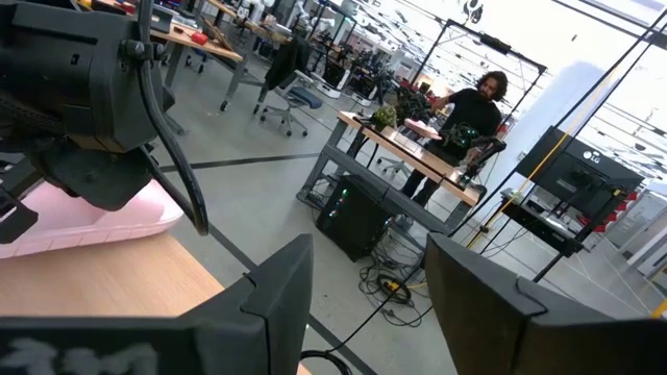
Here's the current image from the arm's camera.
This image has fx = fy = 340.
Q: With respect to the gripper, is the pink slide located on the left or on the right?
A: left
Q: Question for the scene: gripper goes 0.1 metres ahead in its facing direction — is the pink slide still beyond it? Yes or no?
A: Yes
